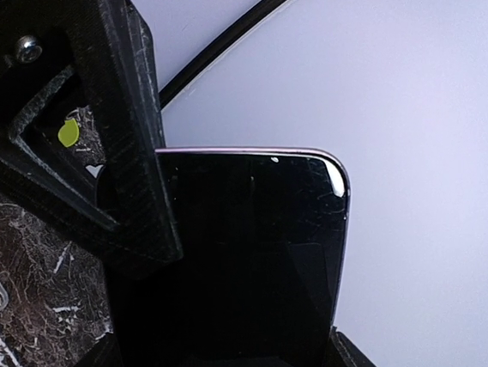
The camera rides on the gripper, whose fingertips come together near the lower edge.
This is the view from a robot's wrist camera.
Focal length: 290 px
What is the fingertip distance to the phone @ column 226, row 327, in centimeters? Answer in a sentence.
The Euclidean distance from the gripper fingertips to the phone @ column 226, row 327 is 1.8 centimeters.
